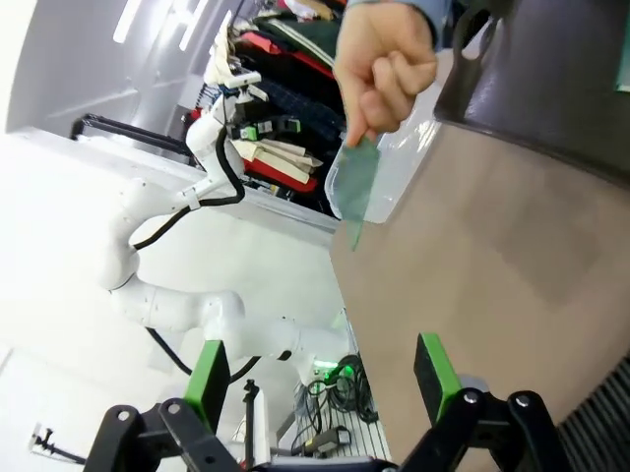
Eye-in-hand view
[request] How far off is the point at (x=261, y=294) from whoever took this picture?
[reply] In this image, the depth of the point at (x=261, y=294) is roughly 7 feet.
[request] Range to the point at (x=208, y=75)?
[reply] The distance between the lens and the point at (x=208, y=75) is 6 feet.
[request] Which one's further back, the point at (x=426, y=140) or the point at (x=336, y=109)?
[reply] Of the point at (x=426, y=140) and the point at (x=336, y=109), the one farther from the camera is the point at (x=336, y=109).
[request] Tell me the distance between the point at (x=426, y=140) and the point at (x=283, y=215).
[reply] The point at (x=283, y=215) lies at a distance from the point at (x=426, y=140) of about 5 feet.
